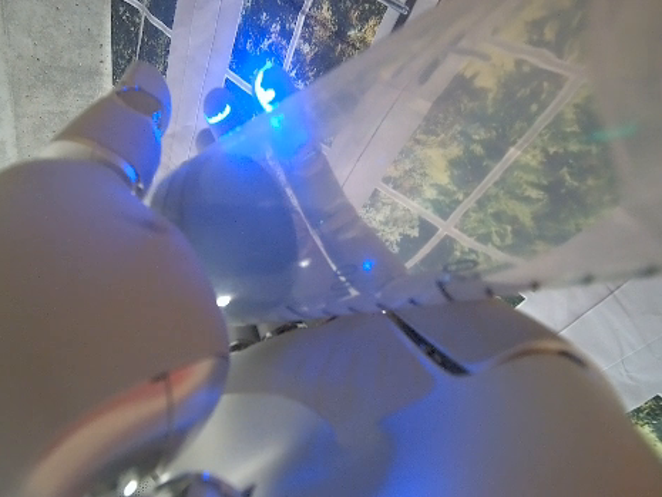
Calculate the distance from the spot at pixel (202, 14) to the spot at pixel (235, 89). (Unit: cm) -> approx. 13.0 cm
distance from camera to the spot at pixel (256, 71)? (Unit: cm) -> approx. 51.9 cm
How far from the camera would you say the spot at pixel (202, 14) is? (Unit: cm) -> approx. 53.1 cm
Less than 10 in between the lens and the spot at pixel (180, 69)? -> no
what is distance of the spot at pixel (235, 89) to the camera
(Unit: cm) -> approx. 54.6 cm
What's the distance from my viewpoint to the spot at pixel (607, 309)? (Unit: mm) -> approx. 412 mm
